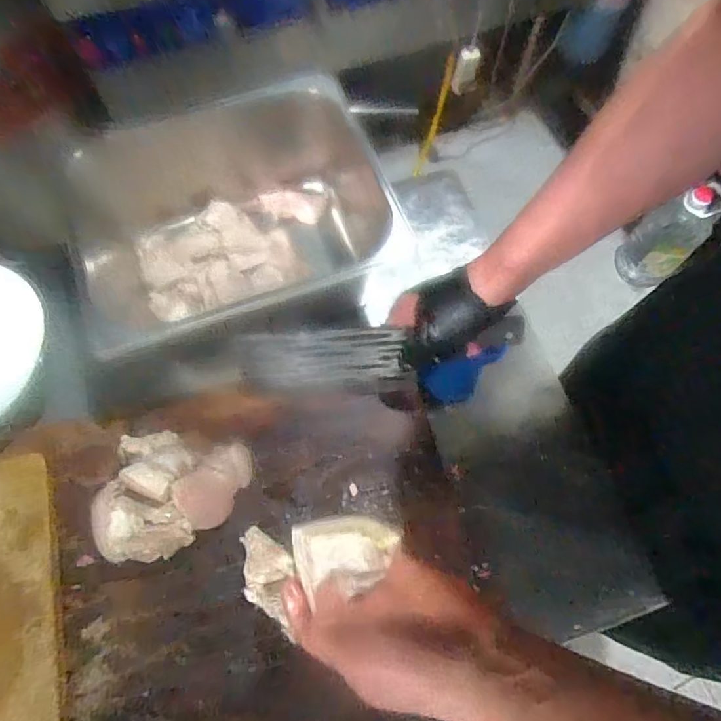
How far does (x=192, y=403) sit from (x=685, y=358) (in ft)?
1.778

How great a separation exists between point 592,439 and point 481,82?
1575 millimetres

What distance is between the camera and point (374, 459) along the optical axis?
0.546m

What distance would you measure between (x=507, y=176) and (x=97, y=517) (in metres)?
2.135

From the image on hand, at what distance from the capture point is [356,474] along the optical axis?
0.540 meters

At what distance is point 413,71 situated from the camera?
1.547 meters

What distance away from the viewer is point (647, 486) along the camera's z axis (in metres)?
0.520

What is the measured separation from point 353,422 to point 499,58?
164.0cm

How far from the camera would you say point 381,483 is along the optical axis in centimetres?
53.6

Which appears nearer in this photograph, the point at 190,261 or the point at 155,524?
the point at 155,524

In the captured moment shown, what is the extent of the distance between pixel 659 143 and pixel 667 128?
1.1 centimetres

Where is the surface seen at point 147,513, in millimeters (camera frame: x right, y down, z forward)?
(-184, 132, 443)

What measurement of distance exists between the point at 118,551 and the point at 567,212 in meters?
0.471

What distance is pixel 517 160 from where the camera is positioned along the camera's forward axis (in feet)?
7.010

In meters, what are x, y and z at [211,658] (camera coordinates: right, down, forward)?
(-0.134, 0.267, 0.464)

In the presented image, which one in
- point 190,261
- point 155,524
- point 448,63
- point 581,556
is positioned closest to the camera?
point 155,524

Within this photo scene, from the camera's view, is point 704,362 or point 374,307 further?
point 374,307

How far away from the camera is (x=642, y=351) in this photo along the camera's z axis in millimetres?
564

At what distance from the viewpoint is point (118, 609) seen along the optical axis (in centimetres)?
48.7

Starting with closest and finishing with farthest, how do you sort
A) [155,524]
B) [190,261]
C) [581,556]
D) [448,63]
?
[155,524] < [581,556] < [190,261] < [448,63]

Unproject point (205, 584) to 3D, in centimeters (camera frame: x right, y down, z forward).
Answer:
(-14.8, 21.4, 49.2)

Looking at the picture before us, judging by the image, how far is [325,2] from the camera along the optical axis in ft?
4.043
